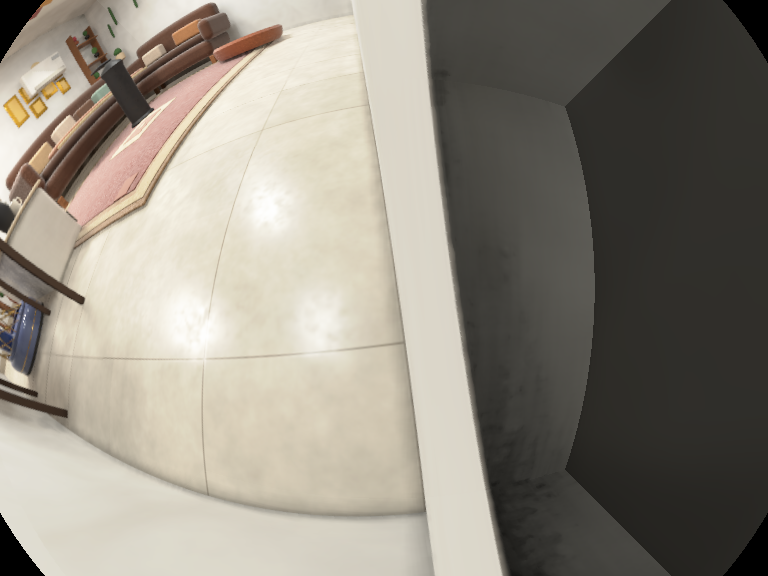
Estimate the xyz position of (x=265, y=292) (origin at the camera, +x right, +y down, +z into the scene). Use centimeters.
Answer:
(-29.0, 1.1, 61.3)

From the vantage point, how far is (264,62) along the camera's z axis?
1.728 meters

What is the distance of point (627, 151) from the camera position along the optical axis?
6.8 cm

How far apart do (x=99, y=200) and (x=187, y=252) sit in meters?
1.603

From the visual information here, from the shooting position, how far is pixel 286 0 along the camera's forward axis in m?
2.372

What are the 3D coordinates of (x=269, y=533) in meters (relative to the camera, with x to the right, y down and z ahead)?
(-0.190, 0.406, 0.282)

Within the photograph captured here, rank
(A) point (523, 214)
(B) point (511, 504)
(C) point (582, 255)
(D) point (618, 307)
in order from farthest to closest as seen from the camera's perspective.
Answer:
(B) point (511, 504)
(A) point (523, 214)
(C) point (582, 255)
(D) point (618, 307)

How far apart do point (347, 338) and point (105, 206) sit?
191.5 cm

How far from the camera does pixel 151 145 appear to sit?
4.075 feet

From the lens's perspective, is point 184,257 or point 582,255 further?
point 184,257

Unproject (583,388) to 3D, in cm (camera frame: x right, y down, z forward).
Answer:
(11.9, 6.0, 12.1)

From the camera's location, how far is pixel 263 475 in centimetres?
42.7

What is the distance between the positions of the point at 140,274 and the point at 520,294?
114.5cm

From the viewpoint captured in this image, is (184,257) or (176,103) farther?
(176,103)

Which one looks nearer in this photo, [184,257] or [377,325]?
[377,325]

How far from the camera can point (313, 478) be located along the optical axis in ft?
1.389

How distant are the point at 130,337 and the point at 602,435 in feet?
3.595

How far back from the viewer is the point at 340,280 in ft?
1.985

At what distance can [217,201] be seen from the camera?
799mm

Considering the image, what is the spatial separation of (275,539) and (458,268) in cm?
53.9

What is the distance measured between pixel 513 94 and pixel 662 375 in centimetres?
19.2

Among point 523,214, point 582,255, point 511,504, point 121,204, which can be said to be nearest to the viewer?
point 582,255

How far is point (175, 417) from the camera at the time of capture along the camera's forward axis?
0.487m
